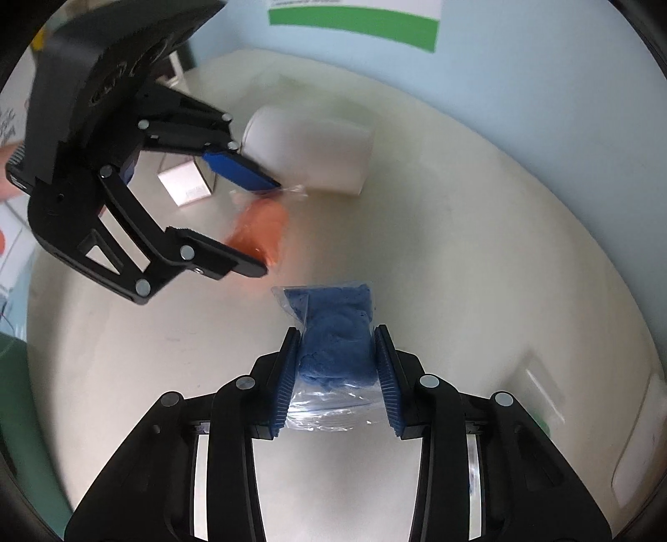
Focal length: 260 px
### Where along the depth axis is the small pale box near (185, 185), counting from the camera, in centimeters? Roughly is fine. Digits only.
19

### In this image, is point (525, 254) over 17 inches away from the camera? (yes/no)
no

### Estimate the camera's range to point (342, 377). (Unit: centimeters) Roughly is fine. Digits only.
11

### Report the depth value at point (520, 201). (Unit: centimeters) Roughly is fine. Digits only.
21

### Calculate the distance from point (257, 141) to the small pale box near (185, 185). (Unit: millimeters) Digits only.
83

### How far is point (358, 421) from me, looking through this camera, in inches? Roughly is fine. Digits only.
5

